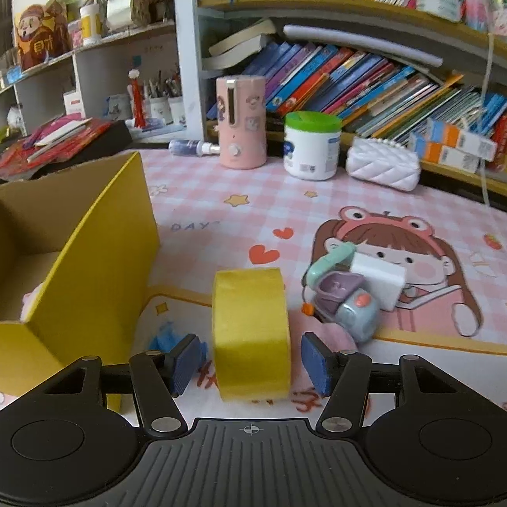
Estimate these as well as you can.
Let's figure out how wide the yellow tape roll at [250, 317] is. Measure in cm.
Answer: About 4.2 cm, judging by the image.
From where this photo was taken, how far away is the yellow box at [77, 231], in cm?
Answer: Close to 16.0 cm.
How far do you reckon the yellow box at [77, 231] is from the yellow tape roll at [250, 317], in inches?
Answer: 4.8 in or so.
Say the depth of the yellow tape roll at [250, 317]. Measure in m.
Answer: Around 0.163 m.
